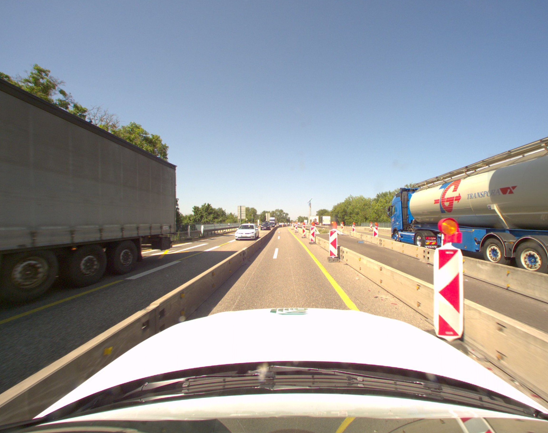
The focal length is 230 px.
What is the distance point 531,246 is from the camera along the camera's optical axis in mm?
5965

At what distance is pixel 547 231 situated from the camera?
6043mm

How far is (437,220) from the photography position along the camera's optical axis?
11541mm

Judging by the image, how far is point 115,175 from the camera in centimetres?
687

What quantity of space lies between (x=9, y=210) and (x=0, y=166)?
2.41 feet

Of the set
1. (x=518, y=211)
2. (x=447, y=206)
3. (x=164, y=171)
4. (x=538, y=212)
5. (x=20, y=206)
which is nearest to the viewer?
(x=20, y=206)

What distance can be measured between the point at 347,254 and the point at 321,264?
1.00 metres

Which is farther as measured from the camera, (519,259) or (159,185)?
(159,185)

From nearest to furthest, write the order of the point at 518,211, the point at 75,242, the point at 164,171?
the point at 75,242, the point at 518,211, the point at 164,171

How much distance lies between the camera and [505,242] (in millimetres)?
6836

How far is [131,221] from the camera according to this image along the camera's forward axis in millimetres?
7411

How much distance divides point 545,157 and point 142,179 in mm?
11834

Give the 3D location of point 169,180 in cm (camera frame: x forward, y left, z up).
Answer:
(983, 429, 146)

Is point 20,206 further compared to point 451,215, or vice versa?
point 451,215

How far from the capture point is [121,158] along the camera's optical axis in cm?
718

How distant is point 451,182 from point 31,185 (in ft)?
44.9

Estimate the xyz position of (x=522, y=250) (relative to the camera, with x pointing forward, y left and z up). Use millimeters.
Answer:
(6277, -7201, -978)

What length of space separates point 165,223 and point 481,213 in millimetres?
12127

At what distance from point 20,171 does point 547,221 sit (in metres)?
12.3

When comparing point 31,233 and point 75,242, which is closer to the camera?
point 31,233

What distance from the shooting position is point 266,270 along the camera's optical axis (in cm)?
724

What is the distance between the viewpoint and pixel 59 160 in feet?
17.2

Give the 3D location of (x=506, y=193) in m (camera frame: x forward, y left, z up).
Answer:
(6.79, -7.22, 0.69)
